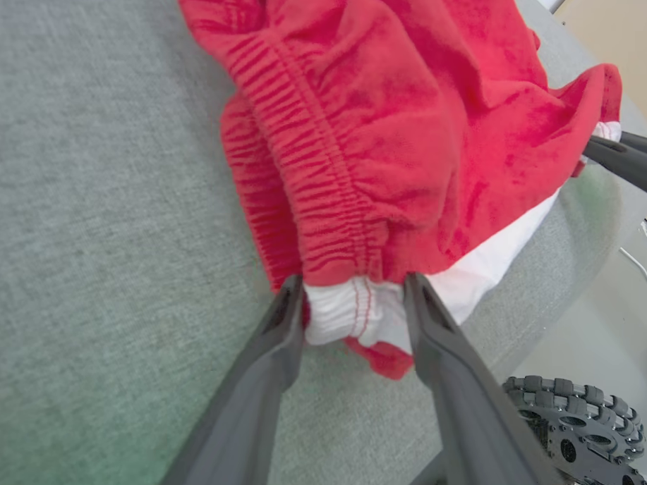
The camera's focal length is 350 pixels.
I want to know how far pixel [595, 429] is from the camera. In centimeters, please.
It's 28.3 cm away.

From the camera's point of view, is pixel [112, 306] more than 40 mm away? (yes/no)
Yes

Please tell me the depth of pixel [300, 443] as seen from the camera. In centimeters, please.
9.8 cm from the camera.

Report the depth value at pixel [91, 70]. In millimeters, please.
Approximately 106 mm.

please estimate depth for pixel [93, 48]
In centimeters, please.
The depth is 11.0 cm.

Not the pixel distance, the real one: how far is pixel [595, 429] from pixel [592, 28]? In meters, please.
Around 1.411 m, point to point.

